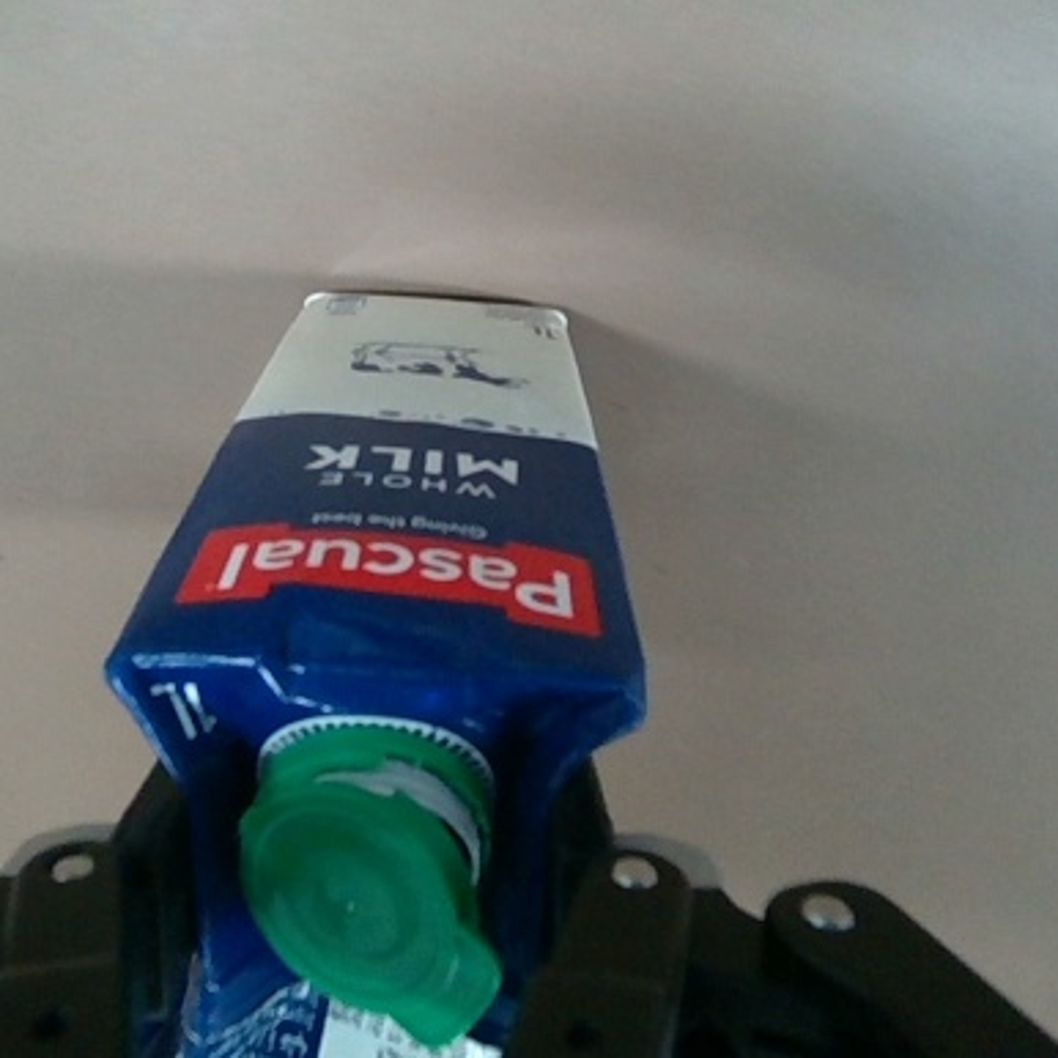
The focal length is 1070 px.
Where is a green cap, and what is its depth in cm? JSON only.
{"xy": [368, 818], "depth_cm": 11.3}
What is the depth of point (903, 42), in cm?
29.1
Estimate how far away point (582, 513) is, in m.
0.161
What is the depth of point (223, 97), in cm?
29.6
